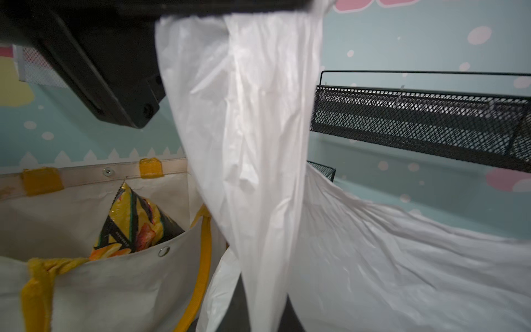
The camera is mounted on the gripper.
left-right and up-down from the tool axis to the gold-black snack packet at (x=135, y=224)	Left 14 cm / down 7 cm.
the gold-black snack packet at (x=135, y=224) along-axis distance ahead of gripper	10 cm.
